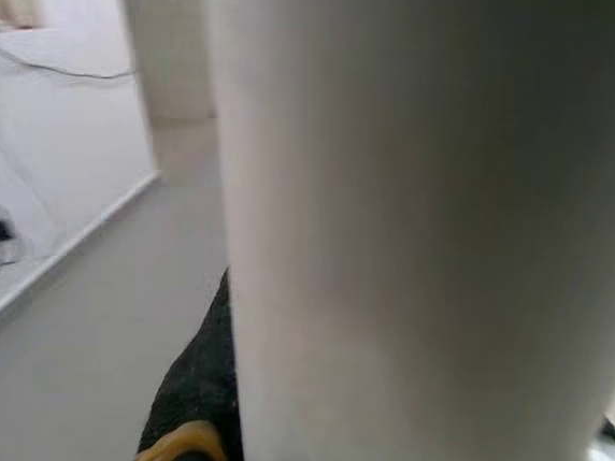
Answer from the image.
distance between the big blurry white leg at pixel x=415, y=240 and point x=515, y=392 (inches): 1
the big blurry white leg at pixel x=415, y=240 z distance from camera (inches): 2
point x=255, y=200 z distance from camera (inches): 2
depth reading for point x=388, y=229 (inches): 2
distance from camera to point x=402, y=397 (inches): 2
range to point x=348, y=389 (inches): 2
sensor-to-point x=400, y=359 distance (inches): 2
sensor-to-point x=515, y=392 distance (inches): 2
